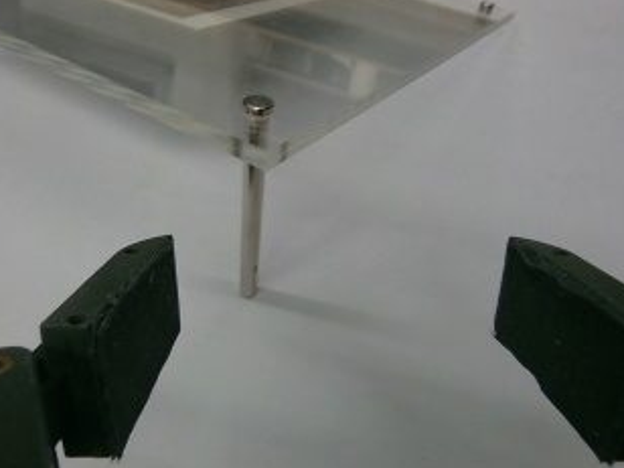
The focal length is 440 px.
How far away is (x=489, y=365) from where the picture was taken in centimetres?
13.5

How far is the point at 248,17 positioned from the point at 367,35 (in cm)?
7.5

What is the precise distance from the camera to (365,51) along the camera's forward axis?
0.241m

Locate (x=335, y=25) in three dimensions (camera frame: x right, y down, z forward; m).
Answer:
(0.014, -0.123, 0.260)

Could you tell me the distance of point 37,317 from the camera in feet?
0.473

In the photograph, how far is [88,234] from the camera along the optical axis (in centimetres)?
16.7

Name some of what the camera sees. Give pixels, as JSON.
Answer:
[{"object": "capped post", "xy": [252, 197]}]

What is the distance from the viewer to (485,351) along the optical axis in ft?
0.451

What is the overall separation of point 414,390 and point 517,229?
3.02 inches

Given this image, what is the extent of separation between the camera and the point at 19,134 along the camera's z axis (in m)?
0.205

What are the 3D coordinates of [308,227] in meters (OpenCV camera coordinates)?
(-0.001, -0.002, 0.168)

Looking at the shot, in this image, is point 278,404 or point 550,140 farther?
point 550,140

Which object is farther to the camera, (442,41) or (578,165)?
(442,41)

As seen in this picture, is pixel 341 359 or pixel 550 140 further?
pixel 550 140

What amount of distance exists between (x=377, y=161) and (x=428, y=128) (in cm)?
3.3

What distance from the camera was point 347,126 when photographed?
8.11 inches

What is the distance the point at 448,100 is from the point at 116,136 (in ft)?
0.528

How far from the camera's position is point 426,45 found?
9.67 inches
